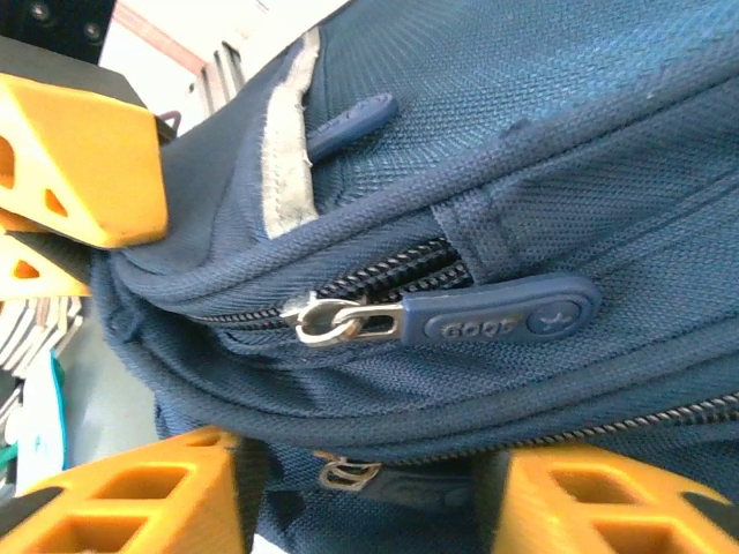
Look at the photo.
1. Depth of point (718, 345) from the viewer? Tell me briefly.
The range from the camera to point (718, 345) is 2.7 inches.
2. Quick one: depth of point (671, 405)? Tell me briefly.
Point (671, 405) has a depth from the camera of 2.8 inches.
3. Distance of point (527, 353) from the lens? Tell me briefly.
From where the picture was taken, point (527, 353) is about 2.9 inches away.
4. Quick check: how far is point (656, 324) from point (718, 345)? Tell me briefly.
From point (656, 324) to point (718, 345) it is 0.4 inches.
5. Check whether the distance from the camera to point (656, 324) exceeds 1.3 inches.
yes
6. Give the depth of point (686, 486) relative to the camera. Tell me briefly.
Relative to the camera, point (686, 486) sits at a depth of 2.5 inches.
